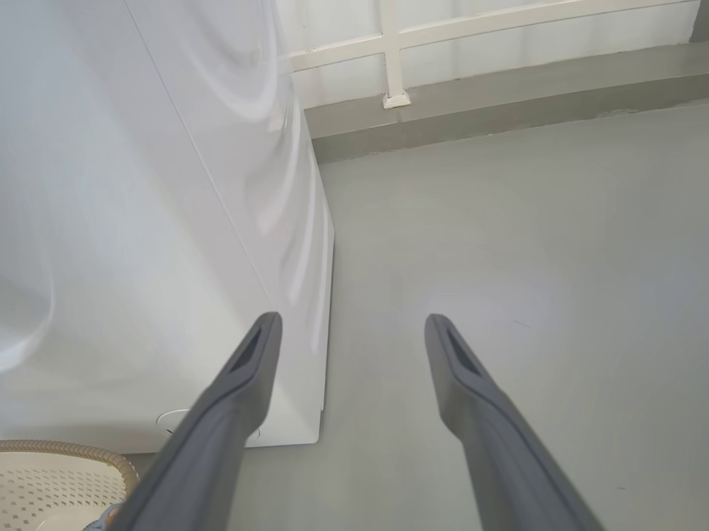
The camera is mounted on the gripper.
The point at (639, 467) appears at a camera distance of 0.348 m.
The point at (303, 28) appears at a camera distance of 0.820 m.
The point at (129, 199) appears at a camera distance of 0.177 m.
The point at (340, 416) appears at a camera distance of 0.438 m.
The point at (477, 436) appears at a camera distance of 0.070 m.
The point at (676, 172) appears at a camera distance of 0.663 m.
